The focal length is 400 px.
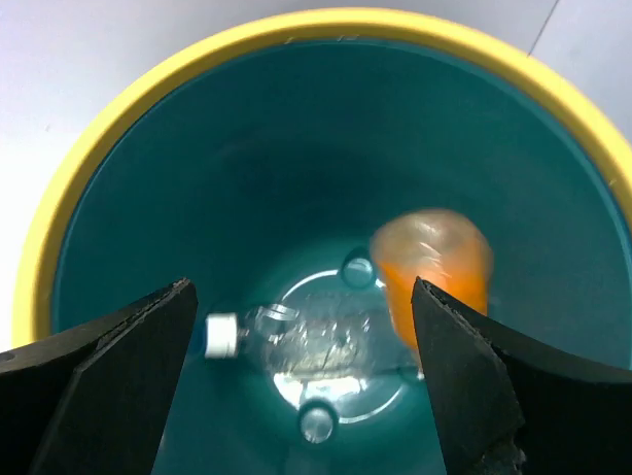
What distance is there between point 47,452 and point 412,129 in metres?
0.220

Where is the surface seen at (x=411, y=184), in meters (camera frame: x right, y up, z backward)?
(0.065, 0.036, -0.274)

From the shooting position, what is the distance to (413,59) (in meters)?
0.198

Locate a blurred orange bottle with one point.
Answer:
[433,270]

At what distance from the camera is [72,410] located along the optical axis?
76 mm

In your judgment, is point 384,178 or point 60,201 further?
point 384,178

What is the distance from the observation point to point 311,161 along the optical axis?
0.272 metres

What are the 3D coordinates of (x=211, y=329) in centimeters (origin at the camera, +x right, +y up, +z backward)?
(-7.3, -6.5, -28.3)

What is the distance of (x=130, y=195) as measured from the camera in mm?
196

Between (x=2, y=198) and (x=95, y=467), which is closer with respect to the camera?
(x=95, y=467)

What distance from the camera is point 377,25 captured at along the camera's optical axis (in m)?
0.190

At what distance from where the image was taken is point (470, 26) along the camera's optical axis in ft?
0.994

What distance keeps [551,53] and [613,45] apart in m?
0.063

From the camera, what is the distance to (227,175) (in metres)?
0.246

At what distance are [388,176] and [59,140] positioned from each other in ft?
0.885

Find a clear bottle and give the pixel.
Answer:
(311,346)

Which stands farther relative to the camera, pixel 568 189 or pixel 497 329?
pixel 568 189

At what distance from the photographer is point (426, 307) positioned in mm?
129
